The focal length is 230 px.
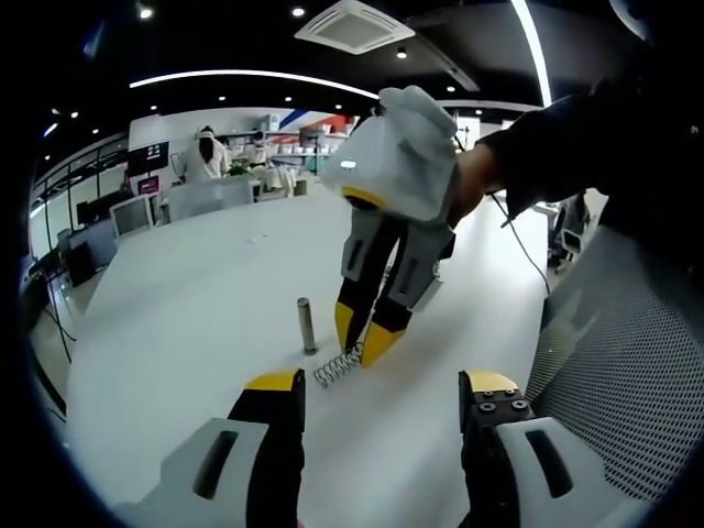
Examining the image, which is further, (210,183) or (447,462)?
(210,183)

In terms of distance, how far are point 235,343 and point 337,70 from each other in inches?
185.60

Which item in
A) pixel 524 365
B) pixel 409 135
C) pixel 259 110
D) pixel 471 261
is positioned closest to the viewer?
pixel 409 135

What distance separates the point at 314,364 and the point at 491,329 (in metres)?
0.214

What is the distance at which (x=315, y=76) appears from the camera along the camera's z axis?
3167 mm

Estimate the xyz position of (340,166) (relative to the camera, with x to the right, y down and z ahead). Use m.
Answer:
(-0.015, -0.053, 0.111)

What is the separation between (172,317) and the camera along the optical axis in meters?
0.220

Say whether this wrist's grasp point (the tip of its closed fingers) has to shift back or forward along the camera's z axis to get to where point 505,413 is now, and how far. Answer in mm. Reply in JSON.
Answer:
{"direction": "back", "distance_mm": 53}

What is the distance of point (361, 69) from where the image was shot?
120.69 inches

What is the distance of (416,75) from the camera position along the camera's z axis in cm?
311.8

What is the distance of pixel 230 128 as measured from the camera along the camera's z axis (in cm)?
314.4

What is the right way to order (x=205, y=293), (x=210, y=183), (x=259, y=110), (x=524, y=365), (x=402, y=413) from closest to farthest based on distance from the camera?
(x=402, y=413)
(x=524, y=365)
(x=205, y=293)
(x=210, y=183)
(x=259, y=110)

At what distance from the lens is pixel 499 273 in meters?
0.414

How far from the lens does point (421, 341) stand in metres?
0.240

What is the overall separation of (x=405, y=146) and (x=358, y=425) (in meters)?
0.186

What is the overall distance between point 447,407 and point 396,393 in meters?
0.046

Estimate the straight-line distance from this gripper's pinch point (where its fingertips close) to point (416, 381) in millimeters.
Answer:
95

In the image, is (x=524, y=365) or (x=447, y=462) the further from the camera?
(x=524, y=365)

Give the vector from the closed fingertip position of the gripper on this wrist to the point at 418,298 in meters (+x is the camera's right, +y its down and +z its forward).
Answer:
(0.031, -0.038, 0.043)

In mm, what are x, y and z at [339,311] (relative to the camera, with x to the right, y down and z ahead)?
(-26, 37, 201)

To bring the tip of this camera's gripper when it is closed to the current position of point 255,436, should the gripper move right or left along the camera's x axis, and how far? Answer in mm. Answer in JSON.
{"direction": "left", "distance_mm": 38}

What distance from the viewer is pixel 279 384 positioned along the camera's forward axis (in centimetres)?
8.8

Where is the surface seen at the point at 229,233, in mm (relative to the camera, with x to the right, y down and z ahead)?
(-386, -99, 556)

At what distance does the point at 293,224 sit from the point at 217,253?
0.264 m

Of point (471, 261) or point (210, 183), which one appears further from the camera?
point (210, 183)

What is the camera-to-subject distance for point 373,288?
7.80 inches
